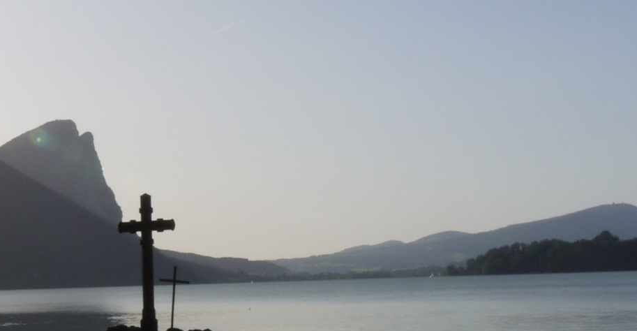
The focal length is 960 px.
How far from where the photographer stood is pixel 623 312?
56.9 m

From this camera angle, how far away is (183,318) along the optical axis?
75998 mm

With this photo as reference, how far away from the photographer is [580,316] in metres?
54.2

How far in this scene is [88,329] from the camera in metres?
56.8
